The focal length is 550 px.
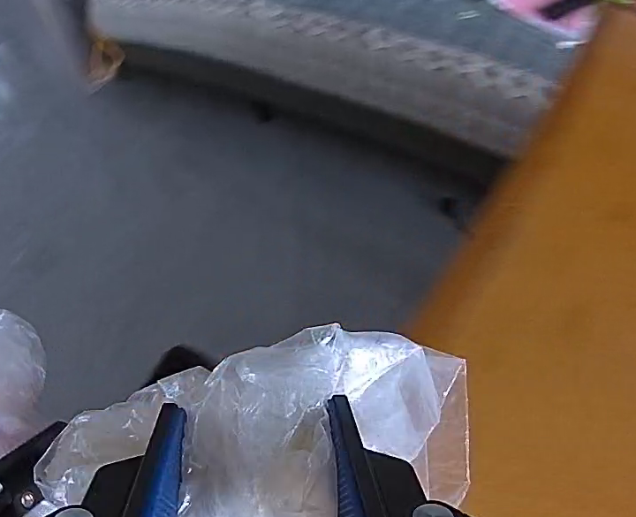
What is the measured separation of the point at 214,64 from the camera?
1.219 m

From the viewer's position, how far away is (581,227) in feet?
0.913

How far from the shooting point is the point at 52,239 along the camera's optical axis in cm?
134.0

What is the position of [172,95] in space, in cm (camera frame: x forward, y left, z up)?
(163.9, 45.4, 52.8)

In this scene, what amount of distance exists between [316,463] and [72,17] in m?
1.802

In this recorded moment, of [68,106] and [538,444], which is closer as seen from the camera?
[538,444]

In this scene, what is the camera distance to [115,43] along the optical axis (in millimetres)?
1423

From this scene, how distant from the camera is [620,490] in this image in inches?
7.66

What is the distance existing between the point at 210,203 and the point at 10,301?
1.925 feet

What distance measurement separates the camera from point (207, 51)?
1179 mm

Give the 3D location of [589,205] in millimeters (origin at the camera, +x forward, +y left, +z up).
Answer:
(286, -158, 32)

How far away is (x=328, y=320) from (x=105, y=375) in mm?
482

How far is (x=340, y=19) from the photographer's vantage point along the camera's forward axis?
937mm

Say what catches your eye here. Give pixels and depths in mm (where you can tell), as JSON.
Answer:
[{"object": "floor", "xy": [167, 217], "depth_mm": 1308}, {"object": "clear plastic wad", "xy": [299, 483]}]

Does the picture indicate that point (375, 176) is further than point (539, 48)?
Yes

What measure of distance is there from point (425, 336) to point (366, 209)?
974 mm

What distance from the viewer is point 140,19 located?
1242 millimetres

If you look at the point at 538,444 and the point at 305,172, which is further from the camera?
the point at 305,172
